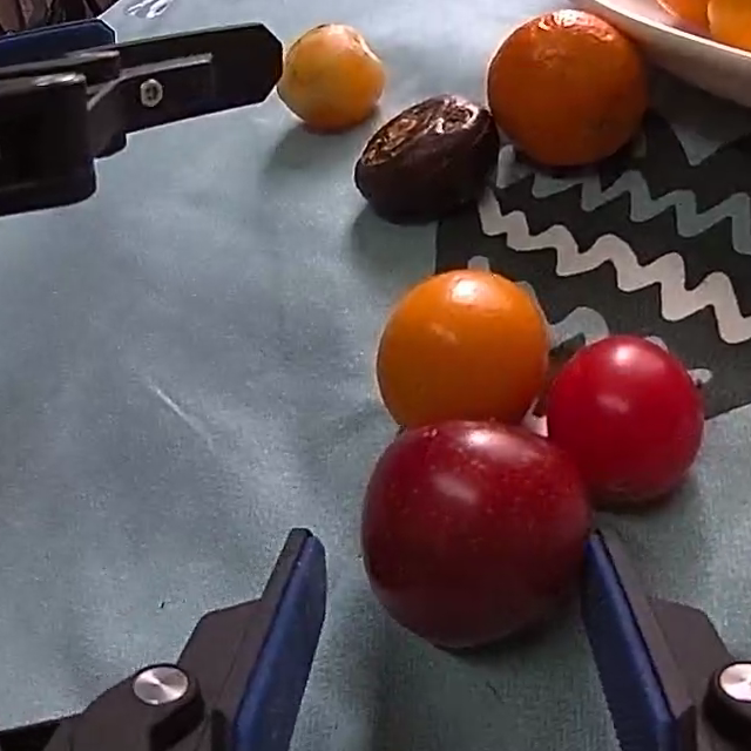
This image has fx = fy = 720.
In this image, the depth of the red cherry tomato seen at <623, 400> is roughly 4.9 in.
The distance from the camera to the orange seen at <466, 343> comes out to 5.4 in.
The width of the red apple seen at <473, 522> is 1.4 in.
